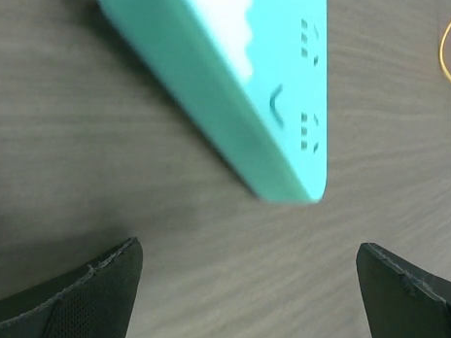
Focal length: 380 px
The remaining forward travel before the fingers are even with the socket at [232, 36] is 1.5 inches.
